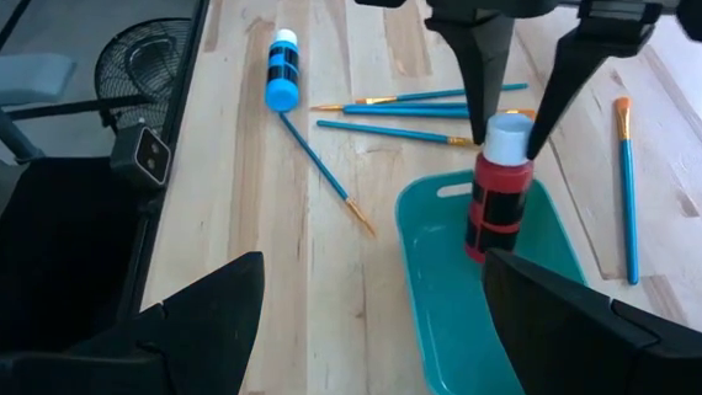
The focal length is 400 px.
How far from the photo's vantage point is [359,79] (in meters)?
0.431

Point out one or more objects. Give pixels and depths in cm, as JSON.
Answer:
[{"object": "red paint tube", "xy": [499, 201], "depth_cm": 23.8}]

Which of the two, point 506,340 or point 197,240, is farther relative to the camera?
point 197,240

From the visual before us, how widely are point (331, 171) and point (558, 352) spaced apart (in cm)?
30.7

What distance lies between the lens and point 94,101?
1.730 m

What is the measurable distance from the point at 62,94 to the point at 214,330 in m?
0.745

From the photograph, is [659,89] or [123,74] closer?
[659,89]

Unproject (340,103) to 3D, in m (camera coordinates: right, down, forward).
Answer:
(-0.011, -0.096, 0.416)

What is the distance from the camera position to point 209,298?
0.250 feet

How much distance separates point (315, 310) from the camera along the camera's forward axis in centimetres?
30.6

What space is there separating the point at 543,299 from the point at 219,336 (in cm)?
6.4

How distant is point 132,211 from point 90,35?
2.161 m

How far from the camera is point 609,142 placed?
0.354m

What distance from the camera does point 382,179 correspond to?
1.190 ft

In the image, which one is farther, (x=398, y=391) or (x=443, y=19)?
(x=398, y=391)

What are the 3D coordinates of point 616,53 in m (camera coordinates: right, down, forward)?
(0.109, -0.059, 0.165)

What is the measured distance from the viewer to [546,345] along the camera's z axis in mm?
80

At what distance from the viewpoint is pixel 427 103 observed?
39.8 centimetres
